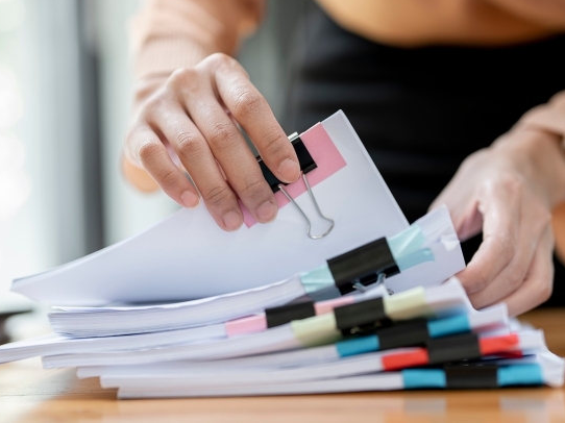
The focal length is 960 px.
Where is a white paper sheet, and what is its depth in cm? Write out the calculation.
Pixel: (246, 249)
Opposite edges: (15, 290), (396, 208)
Size in pixels = √((396 - 15)² + (290 - 208)²) = 390 px
Physical size ≈ 19.7 cm
Depth = focal length · physical size / size in pixels = 960 · 19.7 / 390 = 48.5 cm
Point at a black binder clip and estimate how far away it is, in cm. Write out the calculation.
Pixel: (304, 170)
Opposite edges: (288, 137), (320, 238)
Size in pixels = √((320 - 288)² + (238 - 137)²) = 106 px
Physical size ≈ 5.3 cm
Depth = focal length · physical size / size in pixels = 960 · 5.3 / 106 = 48.0 cm
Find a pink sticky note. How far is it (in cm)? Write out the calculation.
Pixel: (314, 176)
Opposite edges: (250, 226), (333, 141)
Size in pixels = √((333 - 250)² + (226 - 141)²) = 119 px
Physical size ≈ 5.9 cm
Depth = focal length · physical size / size in pixels = 960 · 5.9 / 119 = 47.6 cm
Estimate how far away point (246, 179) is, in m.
0.473
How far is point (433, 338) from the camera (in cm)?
42.0
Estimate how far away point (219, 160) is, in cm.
48.2
